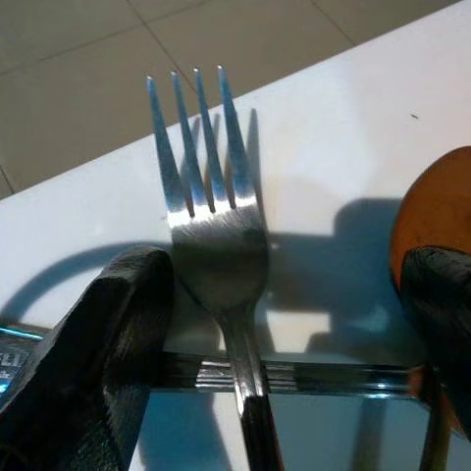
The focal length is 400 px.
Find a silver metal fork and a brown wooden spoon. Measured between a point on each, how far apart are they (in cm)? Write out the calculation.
Silver metal fork: at (207, 210), depth ≈ 11.3 cm
Brown wooden spoon: at (462, 210), depth ≈ 11.7 cm
Difference across the image ≈ 7.5 cm
Depth difference = 11.7 - 11.3 = 0.4 cm
Distance = √(difference across the image² + depth difference²) = √(7.5² + 0.4²) = 7.5 cm
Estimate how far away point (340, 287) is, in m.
0.112
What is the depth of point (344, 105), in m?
0.140
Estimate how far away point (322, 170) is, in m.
0.127
